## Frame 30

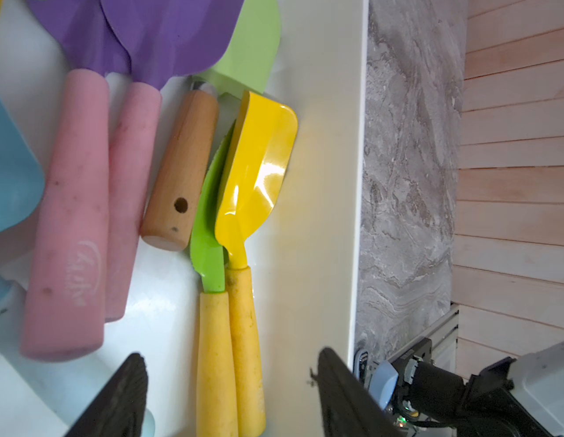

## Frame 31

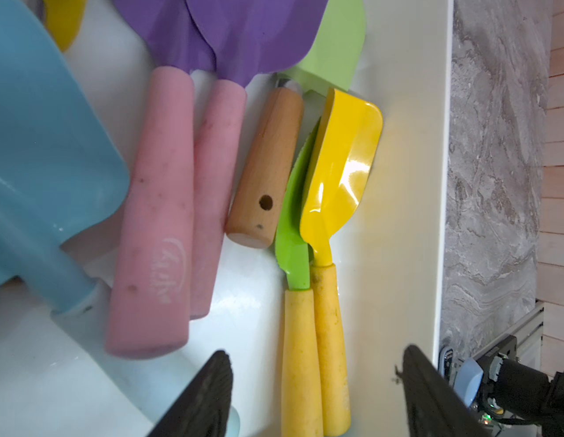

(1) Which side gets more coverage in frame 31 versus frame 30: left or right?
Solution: left
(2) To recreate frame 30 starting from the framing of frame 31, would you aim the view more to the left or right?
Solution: right
